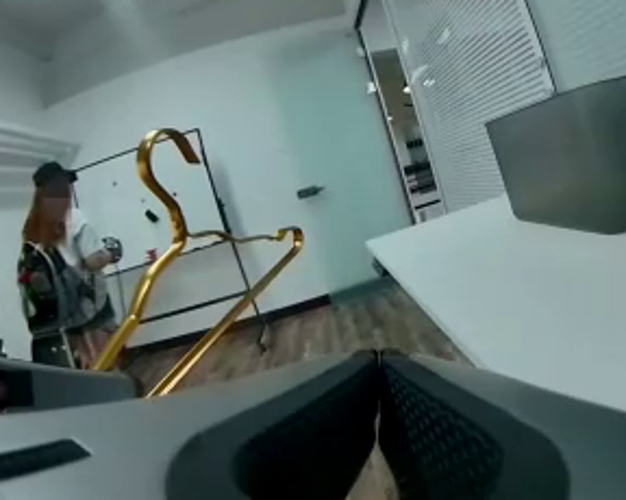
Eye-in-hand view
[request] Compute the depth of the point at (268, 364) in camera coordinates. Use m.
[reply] Roughly 2.287 m.
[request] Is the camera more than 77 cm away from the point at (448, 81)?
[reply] Yes.
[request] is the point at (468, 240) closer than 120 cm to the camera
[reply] Yes.
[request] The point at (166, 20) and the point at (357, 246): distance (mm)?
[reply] Roughly 2828 mm.
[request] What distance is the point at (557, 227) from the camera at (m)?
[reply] Roughly 0.518 m.
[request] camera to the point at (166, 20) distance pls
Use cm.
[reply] Roughly 265.5 cm.
